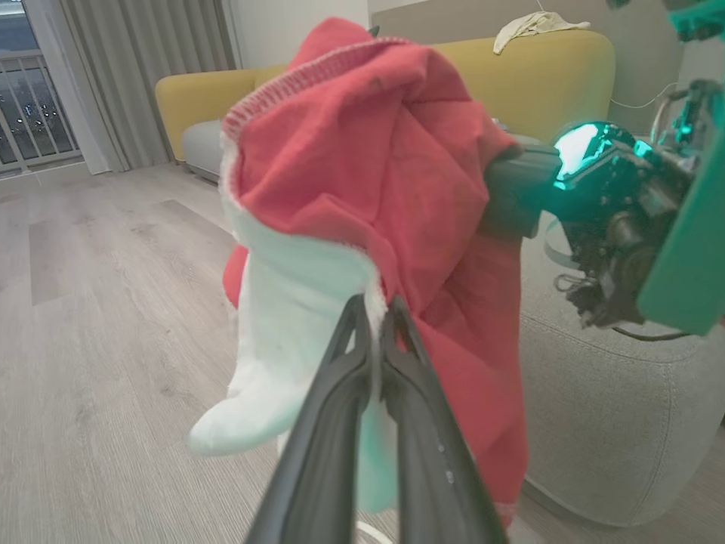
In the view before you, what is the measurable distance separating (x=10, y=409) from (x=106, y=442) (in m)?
0.31

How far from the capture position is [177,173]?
9.252 ft

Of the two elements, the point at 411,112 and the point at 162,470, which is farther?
the point at 162,470

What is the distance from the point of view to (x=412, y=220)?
10.8cm

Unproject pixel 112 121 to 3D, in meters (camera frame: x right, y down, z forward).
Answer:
(-2.000, -1.206, 2.987)

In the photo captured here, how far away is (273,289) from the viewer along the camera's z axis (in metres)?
0.12

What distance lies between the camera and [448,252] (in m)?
0.11

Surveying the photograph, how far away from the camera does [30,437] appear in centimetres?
77.0

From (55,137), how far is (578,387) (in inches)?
153.50

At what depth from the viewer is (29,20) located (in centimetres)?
252.5

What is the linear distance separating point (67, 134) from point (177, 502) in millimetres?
3470

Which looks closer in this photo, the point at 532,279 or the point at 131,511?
the point at 532,279

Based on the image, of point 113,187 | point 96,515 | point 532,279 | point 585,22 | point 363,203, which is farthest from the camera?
point 113,187

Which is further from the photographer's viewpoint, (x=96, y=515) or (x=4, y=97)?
(x=4, y=97)

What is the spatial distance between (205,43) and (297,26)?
1128 millimetres

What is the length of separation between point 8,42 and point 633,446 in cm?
402.4

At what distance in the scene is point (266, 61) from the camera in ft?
9.89

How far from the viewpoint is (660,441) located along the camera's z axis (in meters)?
0.34

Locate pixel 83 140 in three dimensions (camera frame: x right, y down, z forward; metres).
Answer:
(-2.210, -1.046, 2.967)

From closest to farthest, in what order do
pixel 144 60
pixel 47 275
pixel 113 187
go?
pixel 47 275
pixel 113 187
pixel 144 60

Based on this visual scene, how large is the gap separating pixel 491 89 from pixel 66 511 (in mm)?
1619

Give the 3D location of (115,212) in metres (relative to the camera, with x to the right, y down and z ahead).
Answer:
(-1.359, -0.329, 2.091)

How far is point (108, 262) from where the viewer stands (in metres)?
1.50
